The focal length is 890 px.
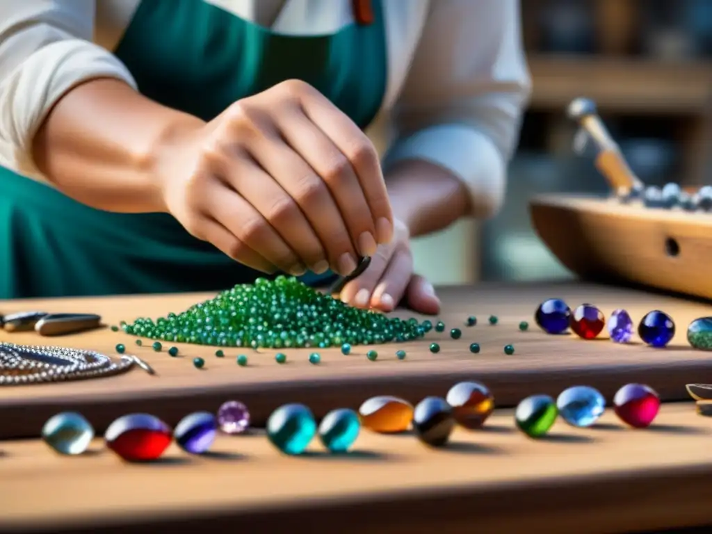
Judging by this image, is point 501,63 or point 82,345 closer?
point 82,345

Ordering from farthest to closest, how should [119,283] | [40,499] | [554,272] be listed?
1. [554,272]
2. [119,283]
3. [40,499]

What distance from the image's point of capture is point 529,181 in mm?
1966

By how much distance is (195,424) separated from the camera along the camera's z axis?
35 cm

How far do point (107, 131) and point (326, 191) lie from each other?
0.64 feet

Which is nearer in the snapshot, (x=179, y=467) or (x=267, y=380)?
(x=179, y=467)

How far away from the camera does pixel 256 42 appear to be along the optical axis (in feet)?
2.72

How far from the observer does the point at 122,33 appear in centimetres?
83

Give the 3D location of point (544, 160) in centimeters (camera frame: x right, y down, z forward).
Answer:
(42, -24, 198)

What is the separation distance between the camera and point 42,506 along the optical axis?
0.95 ft

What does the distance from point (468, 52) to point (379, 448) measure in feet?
2.40

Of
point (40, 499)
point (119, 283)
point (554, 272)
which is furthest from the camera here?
point (554, 272)

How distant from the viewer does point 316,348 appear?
1.74 ft

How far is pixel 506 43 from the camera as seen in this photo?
102 centimetres

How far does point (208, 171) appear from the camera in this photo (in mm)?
531

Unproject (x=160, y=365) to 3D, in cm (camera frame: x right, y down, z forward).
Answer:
(-10, 5, 47)

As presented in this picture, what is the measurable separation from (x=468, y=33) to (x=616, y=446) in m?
0.73

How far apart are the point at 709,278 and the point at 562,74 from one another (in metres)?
1.36

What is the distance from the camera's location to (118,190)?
64cm

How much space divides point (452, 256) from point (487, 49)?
998 mm

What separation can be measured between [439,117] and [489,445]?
697 millimetres

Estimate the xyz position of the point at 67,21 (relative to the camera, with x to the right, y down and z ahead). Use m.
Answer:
(-0.24, -0.20, 0.74)

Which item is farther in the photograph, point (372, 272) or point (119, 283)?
point (119, 283)
